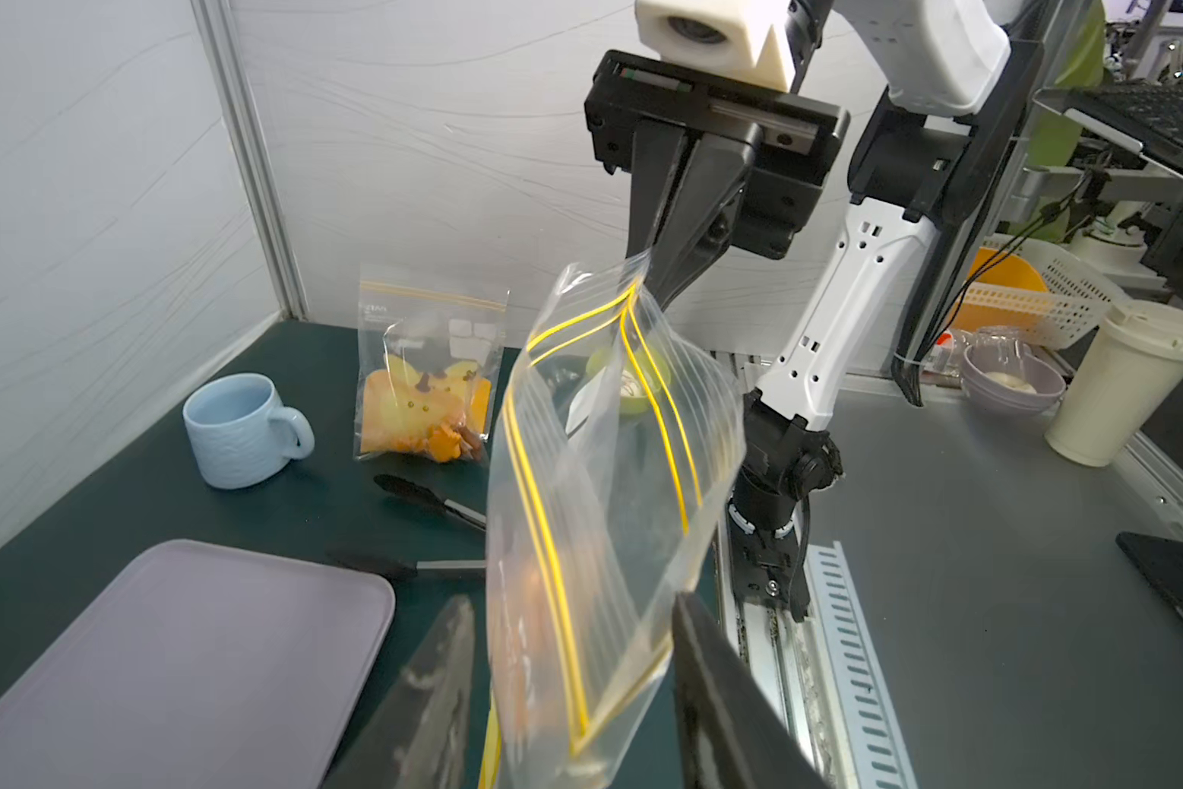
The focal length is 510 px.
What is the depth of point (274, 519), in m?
0.550
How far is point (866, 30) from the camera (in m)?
0.310
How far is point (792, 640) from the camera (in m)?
0.461
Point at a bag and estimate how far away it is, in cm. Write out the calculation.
Position in the image: (430, 323)
Edges: (420, 453), (434, 276)
Span in pixels = √((434 - 420)² + (453 - 276)²) = 178 px
True span ≈ 19.9 cm
Depth = focal length × true span / span in pixels = 510 × 19.9 / 178 = 57.0 cm
